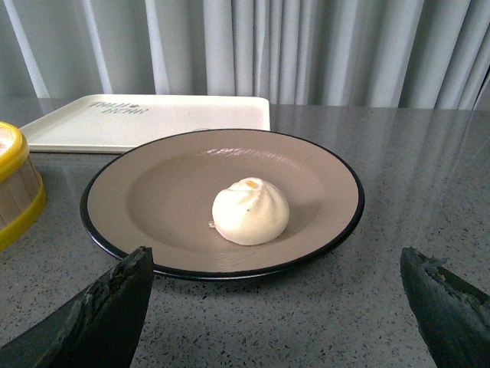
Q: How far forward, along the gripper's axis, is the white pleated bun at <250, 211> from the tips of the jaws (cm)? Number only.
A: 10.8
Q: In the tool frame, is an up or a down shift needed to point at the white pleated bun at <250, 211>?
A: down
